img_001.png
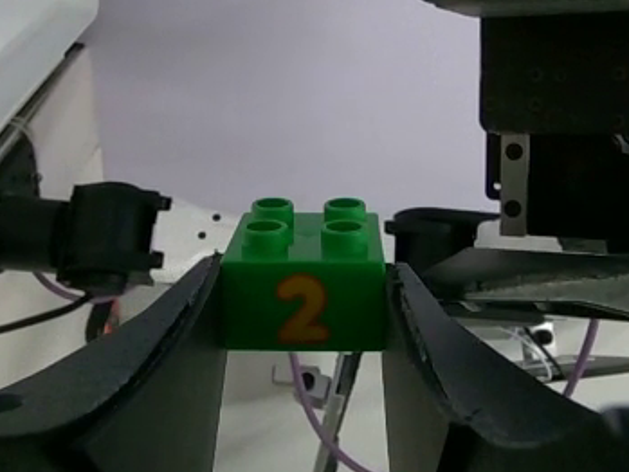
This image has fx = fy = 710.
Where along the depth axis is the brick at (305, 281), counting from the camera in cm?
around 13.3 cm
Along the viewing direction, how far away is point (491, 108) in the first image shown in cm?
around 23.4 cm
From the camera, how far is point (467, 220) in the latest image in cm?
around 59.5 cm
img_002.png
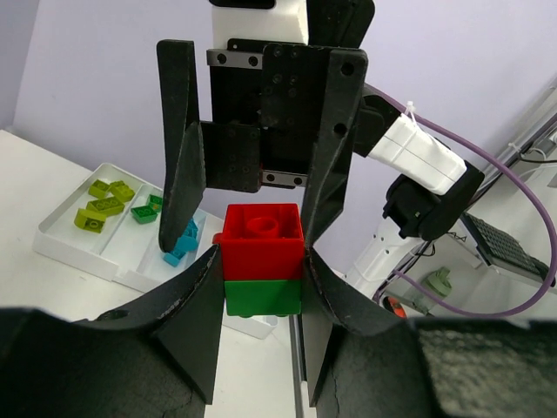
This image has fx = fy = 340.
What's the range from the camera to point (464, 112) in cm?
around 76.4 cm
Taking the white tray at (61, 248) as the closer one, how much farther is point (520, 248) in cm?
around 39.5 cm
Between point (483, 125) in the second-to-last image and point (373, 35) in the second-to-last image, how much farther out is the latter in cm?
around 53.9 cm
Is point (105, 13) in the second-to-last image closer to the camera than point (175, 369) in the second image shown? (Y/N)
N
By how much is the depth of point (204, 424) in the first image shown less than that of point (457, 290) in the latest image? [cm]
104.3 cm
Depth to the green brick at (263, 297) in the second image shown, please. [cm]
around 14.1 cm
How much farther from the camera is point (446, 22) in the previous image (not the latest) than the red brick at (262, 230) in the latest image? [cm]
61.8 cm
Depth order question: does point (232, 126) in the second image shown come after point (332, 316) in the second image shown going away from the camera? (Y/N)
Y
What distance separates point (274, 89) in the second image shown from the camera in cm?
around 20.8 cm
